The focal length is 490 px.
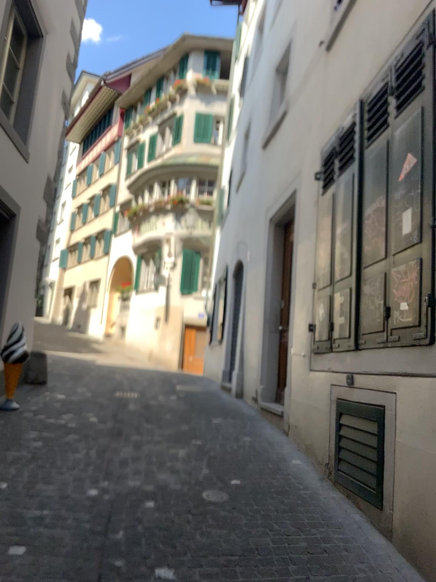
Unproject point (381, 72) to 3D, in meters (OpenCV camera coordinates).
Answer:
(1.21, -1.61, 3.62)

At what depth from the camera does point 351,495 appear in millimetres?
3408

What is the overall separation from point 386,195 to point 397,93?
69 centimetres

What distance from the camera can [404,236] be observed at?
2990 millimetres

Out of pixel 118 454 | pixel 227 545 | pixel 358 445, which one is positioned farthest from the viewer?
pixel 118 454

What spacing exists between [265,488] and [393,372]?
1323 mm

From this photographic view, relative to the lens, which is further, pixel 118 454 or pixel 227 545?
pixel 118 454

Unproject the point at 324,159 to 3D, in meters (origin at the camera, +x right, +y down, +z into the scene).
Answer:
(1.02, -1.25, 4.69)

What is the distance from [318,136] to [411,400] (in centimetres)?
311

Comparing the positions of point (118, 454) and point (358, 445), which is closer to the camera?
point (358, 445)

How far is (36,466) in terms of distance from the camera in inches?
145

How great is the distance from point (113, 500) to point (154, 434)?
1633mm

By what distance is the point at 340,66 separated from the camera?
4.52 metres

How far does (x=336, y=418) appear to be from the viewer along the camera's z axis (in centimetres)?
390

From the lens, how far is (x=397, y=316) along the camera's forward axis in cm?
300

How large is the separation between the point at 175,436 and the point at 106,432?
0.67 metres

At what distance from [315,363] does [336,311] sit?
2.13 ft

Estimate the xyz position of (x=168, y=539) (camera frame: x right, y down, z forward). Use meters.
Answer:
(-0.29, 1.41, 2.76)

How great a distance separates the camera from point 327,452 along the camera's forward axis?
399 centimetres

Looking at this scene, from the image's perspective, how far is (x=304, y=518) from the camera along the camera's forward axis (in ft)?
10.2

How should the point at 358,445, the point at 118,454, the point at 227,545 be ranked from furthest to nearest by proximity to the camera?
the point at 118,454 → the point at 358,445 → the point at 227,545

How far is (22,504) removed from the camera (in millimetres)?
3021
